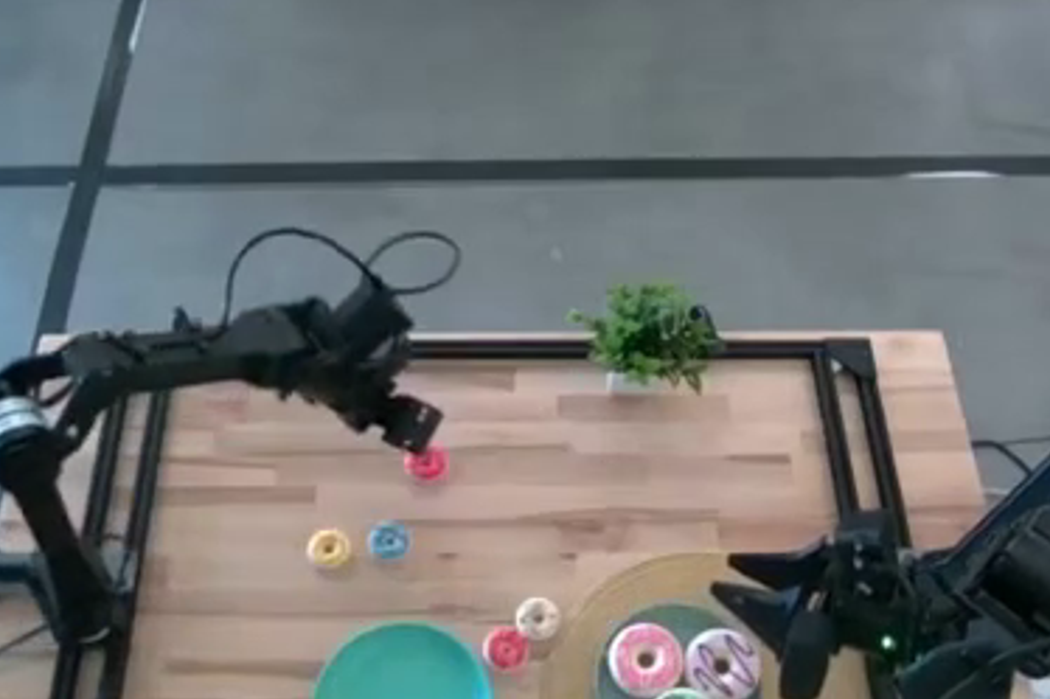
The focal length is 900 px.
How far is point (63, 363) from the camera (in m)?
0.726
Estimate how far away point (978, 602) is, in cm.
60.8
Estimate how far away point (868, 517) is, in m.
0.658
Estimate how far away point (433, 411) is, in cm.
95.8
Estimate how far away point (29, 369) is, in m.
0.729
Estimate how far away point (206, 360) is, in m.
0.779
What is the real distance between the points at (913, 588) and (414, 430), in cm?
50.2
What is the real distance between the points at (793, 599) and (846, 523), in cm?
6.9
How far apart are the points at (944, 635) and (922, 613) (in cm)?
4.6
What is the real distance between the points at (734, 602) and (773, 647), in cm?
4.4
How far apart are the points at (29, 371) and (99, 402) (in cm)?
6.6
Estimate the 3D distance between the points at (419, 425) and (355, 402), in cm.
7.3
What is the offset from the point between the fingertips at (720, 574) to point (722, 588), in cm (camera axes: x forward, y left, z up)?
-2.9, 0.6, -0.8
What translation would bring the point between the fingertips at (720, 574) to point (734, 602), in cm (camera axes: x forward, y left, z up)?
-3.3, -0.2, -1.8
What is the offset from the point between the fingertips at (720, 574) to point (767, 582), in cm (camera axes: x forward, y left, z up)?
0.8, -4.2, -0.8
